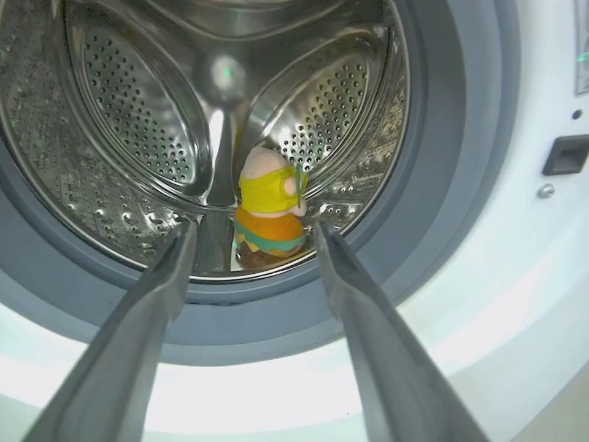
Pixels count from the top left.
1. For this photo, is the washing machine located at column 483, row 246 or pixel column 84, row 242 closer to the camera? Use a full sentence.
Between the washing machine located at column 483, row 246 and pixel column 84, row 242, the one more in the foreground is the washing machine located at column 483, row 246.
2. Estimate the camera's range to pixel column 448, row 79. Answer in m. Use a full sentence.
Pixel column 448, row 79 has a depth from the camera of 0.153 meters.
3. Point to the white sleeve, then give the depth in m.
No white sleeve in view, so I can't say.
